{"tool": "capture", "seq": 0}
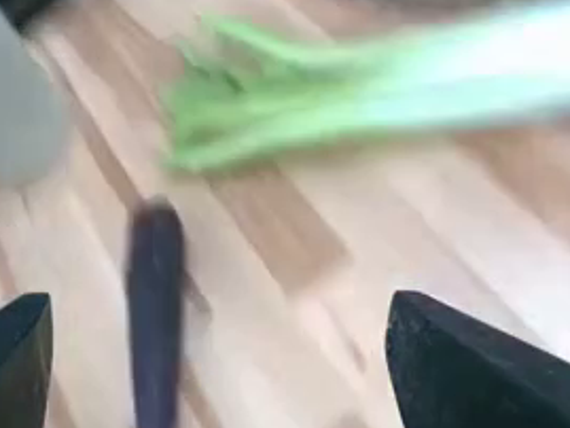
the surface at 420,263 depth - 0.41 m
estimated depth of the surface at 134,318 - 0.42 m
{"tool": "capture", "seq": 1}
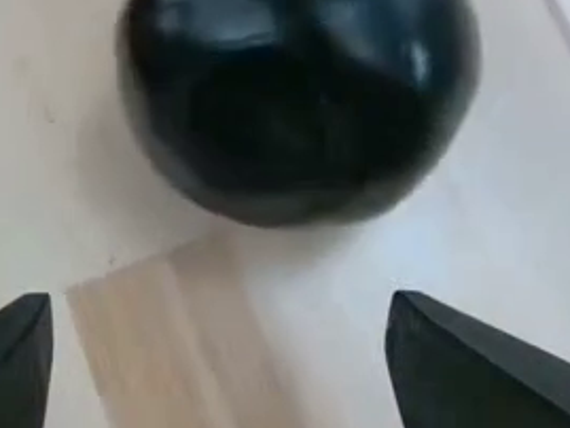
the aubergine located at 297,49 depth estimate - 0.11 m
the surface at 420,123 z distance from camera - 0.11 m
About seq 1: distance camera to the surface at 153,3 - 0.11 m
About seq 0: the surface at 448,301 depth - 0.40 m
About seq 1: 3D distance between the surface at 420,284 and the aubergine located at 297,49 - 0.07 m
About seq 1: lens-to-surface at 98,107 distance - 0.16 m
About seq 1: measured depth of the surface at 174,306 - 0.15 m
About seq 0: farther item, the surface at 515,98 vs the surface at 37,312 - the surface at 515,98
